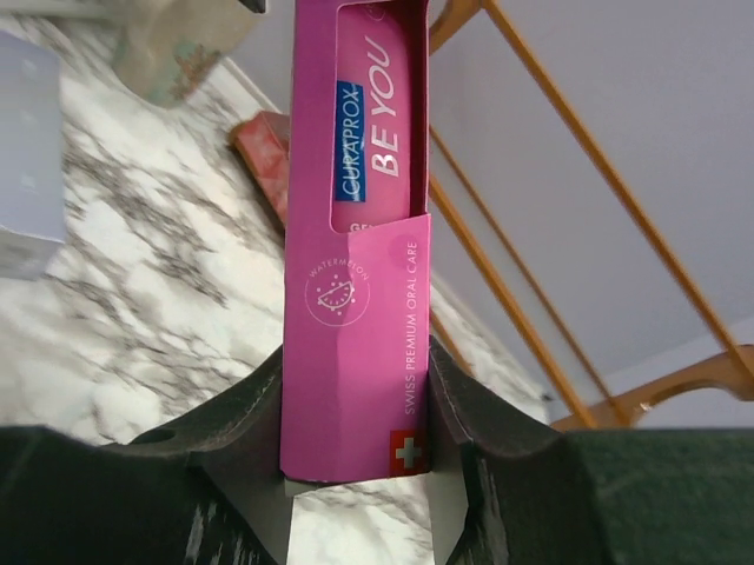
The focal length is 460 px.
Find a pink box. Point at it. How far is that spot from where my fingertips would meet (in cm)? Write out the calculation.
Where the fingertips would meet: at (361, 346), depth ≈ 14.9 cm
Pink box: at (357, 285), depth ≈ 10.9 cm
Forward = object depth - fingertip depth = 10.9 - 14.9 = -4.0 cm
Right of the fingertips ≈ 0.1 cm
Down from the fingertips ≈ -2.0 cm
Total distance = √(forward² + right² + down²) = √((-4.0)² + 0.1² + (-2.0)²) = 4.5 cm
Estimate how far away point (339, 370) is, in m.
0.11
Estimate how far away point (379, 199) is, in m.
0.12
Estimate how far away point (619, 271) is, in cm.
69.4
